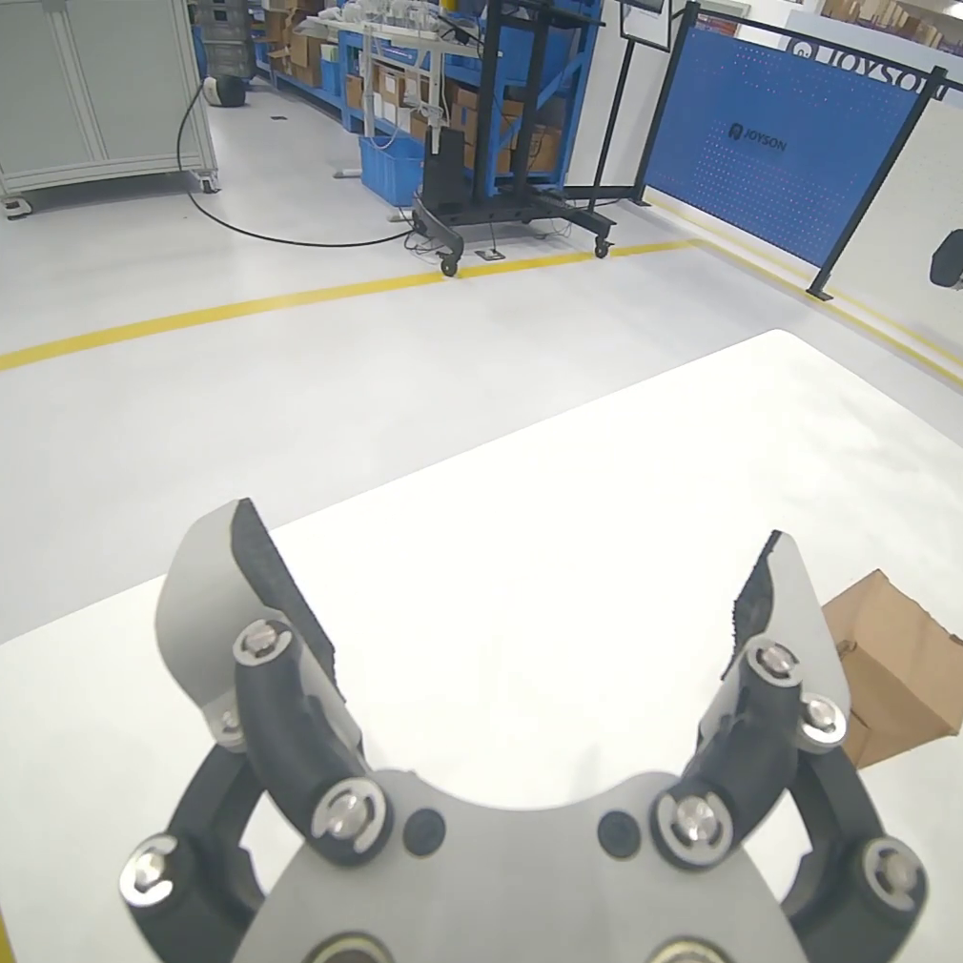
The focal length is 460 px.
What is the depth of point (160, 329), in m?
1.375
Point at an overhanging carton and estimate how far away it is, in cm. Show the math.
Position in the image: (907, 669)
Endpoints: (892, 585), (916, 745)
Span in the image = sqrt((916 - 892)^2 + (745 - 585)^2) = 162 px
Physical span ≈ 9.8 cm
Depth = focal length * physical span / span in the image = 460 * 9.8 / 162 = 27.8 cm
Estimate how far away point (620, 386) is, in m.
1.647
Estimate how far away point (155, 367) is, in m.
1.253
